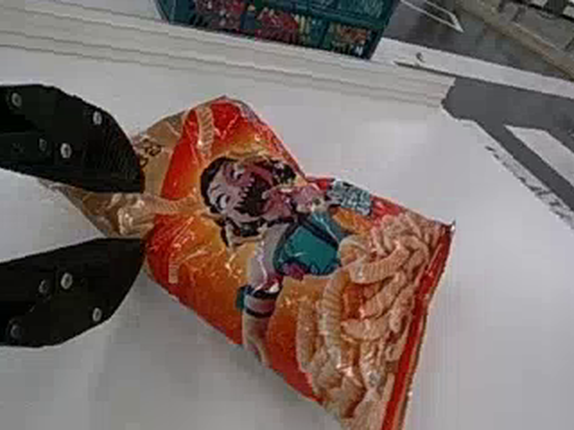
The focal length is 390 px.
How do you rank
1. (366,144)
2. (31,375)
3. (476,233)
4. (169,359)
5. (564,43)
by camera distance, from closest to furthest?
(31,375)
(169,359)
(476,233)
(366,144)
(564,43)

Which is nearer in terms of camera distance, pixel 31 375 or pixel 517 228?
pixel 31 375

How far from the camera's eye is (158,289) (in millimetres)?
225

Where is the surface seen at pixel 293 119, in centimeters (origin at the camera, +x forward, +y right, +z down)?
(42.2, 0.6, -10.4)

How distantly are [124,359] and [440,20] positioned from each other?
6.122 metres

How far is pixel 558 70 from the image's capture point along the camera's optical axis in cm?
545.3

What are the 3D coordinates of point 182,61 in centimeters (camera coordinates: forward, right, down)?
(41.1, -11.3, -16.5)

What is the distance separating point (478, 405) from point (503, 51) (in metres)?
6.060

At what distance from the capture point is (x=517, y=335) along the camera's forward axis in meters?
0.299

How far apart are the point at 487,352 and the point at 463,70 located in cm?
412.5

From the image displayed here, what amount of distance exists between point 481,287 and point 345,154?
6.94 inches

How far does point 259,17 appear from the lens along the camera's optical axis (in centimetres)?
47.8

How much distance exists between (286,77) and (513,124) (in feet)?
10.645

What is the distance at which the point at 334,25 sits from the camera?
52.4 centimetres

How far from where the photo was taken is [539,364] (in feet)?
0.935

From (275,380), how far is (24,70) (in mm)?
331

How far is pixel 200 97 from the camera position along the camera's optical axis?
1.270 ft

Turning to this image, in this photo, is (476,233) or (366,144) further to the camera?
(366,144)

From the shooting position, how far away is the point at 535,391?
0.871 feet

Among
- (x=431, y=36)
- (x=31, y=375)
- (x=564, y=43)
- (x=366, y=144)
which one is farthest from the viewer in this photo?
(x=564, y=43)

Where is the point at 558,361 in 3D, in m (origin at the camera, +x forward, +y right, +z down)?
(0.295, 0.199, 0.108)

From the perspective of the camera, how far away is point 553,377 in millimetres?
281

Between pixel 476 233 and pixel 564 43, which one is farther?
pixel 564 43
